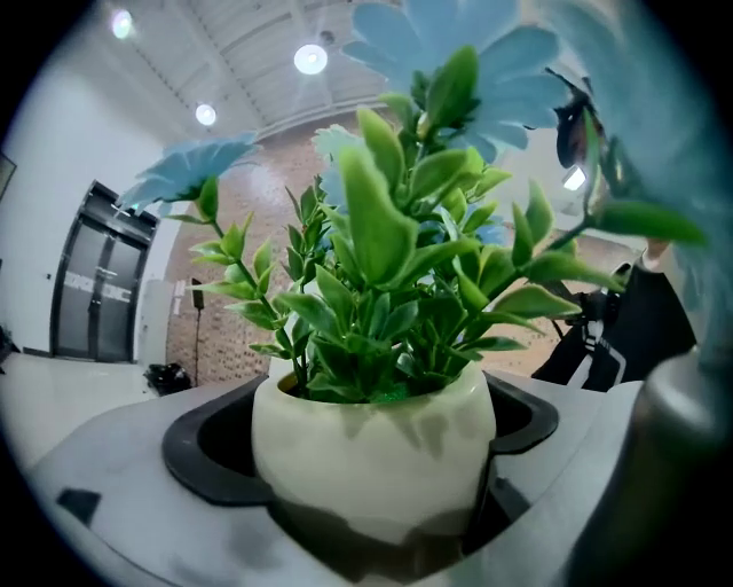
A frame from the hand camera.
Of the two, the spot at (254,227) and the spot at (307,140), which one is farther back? The spot at (307,140)
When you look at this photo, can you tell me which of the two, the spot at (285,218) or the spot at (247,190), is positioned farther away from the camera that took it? The spot at (247,190)
